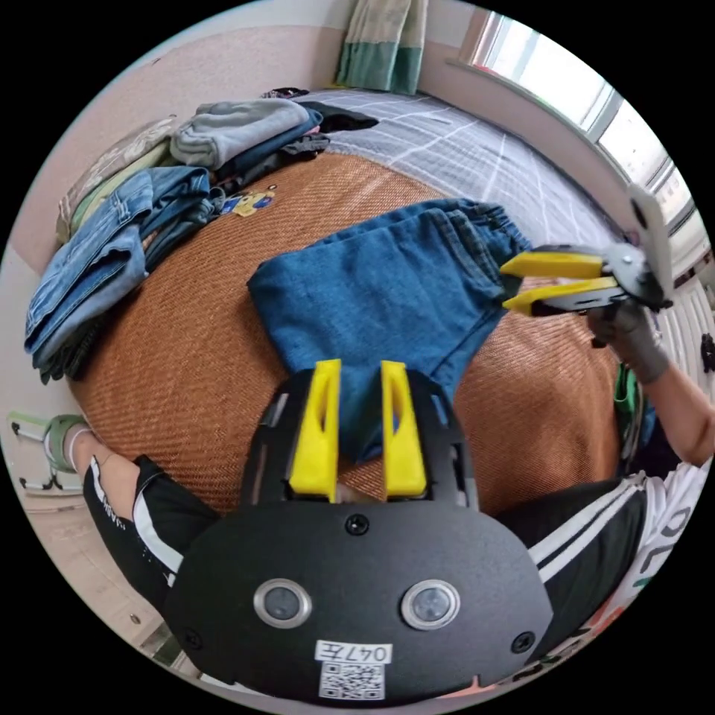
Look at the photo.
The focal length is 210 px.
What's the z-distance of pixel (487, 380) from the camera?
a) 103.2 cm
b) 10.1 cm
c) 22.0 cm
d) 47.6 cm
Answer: d
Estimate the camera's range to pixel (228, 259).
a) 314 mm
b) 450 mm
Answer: b
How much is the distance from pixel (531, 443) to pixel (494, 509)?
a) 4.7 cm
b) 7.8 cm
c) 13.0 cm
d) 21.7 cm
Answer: d
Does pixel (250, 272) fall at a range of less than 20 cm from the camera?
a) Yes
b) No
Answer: b
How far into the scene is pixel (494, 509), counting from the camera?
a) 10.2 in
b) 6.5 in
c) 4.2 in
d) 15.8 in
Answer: d
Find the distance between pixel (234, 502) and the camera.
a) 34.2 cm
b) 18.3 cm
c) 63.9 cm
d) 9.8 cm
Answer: a
